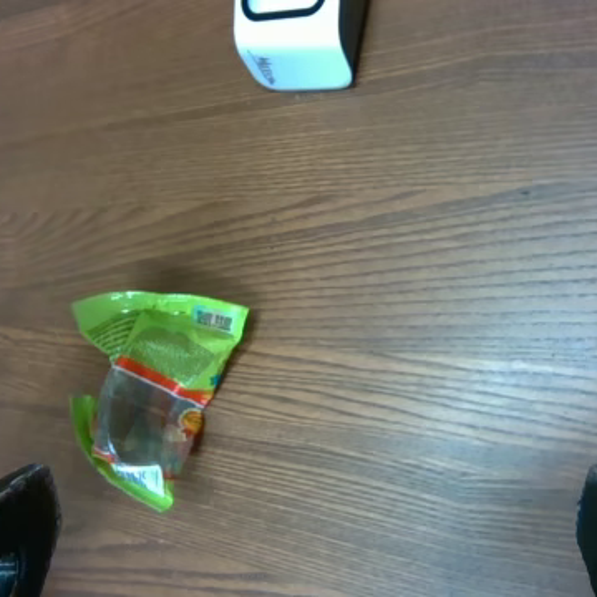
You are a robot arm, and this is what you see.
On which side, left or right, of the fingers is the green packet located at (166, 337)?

left

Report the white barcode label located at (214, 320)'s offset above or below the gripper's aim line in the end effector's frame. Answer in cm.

down 12.1

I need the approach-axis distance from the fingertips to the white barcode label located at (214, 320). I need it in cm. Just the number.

30.1

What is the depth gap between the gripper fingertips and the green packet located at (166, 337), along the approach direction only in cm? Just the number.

29.6

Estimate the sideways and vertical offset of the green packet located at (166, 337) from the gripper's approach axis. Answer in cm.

left 11.8 and down 13.3

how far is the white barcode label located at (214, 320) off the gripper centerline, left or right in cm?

left 8.0

